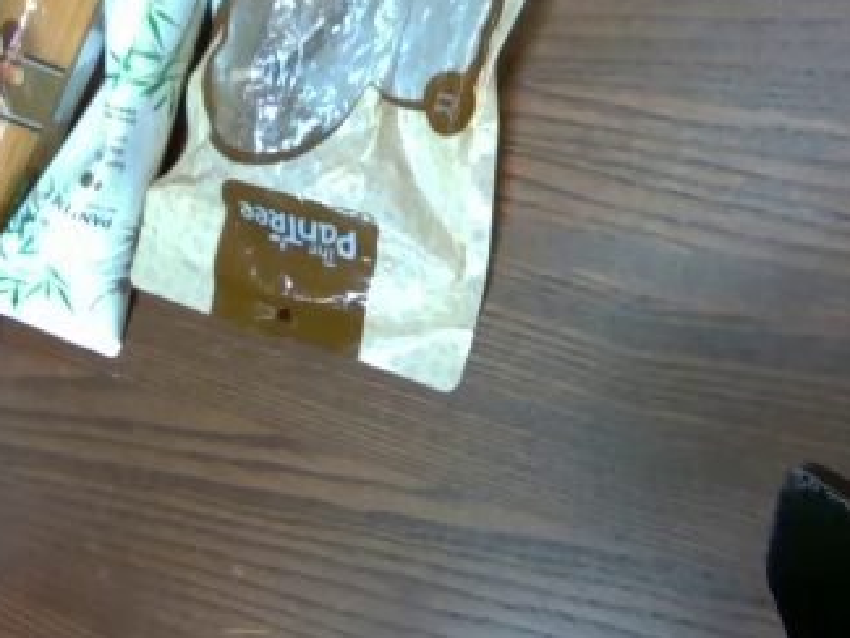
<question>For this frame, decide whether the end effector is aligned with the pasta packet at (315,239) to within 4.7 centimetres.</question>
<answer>No.</answer>
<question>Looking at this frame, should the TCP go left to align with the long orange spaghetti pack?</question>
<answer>Yes.</answer>
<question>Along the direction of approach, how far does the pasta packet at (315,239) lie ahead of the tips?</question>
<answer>23.5 centimetres.</answer>
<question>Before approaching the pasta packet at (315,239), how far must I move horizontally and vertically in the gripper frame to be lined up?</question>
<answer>Left 1.8 centimetres, then down 8.7 centimetres.</answer>
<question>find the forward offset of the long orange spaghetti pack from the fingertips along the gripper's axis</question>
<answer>27.9 centimetres.</answer>
